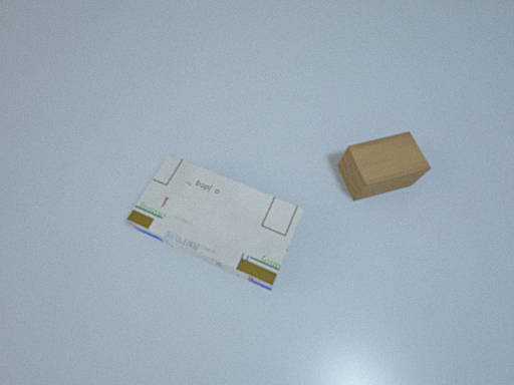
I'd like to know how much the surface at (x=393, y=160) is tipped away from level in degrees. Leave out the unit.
0

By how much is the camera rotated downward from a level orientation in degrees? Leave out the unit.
65

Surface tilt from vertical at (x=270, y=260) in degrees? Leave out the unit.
90

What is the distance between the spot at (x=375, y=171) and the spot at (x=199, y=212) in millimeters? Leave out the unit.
150

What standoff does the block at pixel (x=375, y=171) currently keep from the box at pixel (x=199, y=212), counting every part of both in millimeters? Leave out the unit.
56

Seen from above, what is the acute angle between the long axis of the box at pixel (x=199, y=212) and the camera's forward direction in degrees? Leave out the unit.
70

